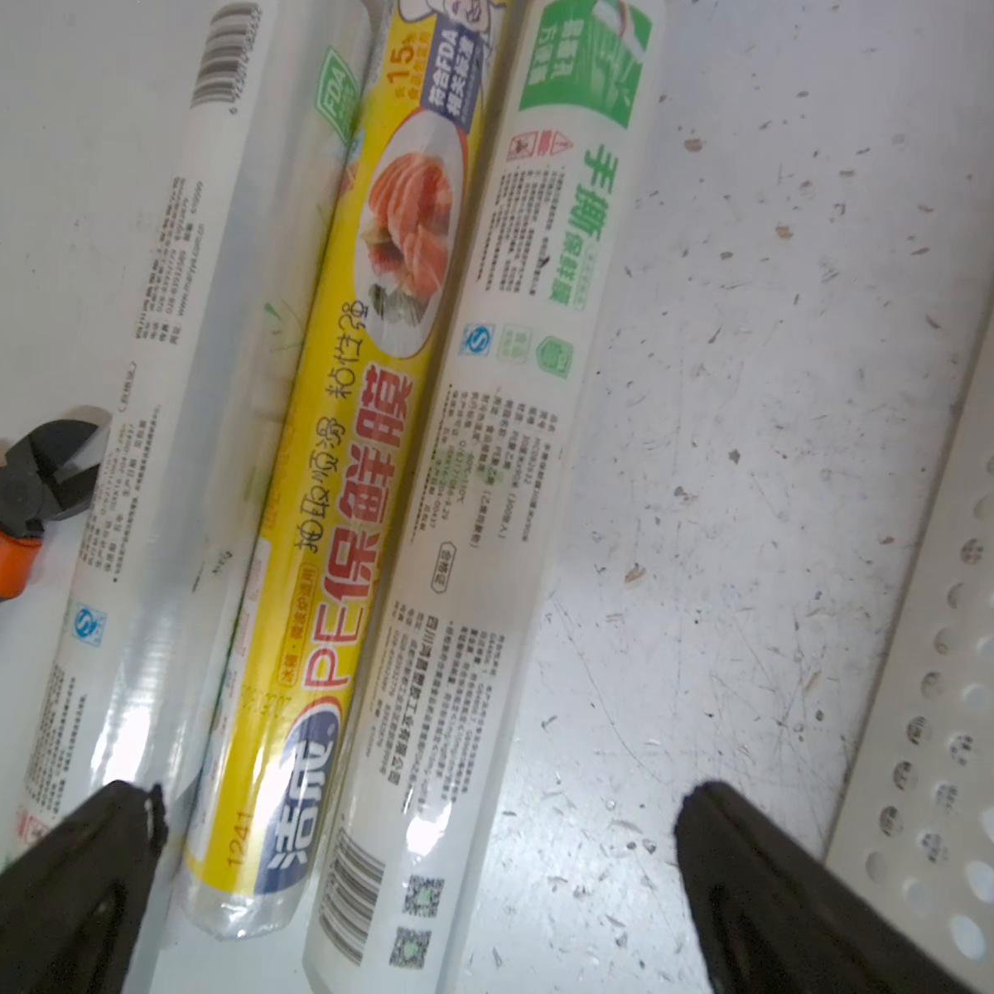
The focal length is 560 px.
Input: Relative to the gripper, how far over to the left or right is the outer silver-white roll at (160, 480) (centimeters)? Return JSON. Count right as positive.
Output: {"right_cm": -7.0}
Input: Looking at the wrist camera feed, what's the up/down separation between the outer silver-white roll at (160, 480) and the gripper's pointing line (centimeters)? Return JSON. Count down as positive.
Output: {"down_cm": -2.4}
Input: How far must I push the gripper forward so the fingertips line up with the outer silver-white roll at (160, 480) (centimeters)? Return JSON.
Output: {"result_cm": 7.3}
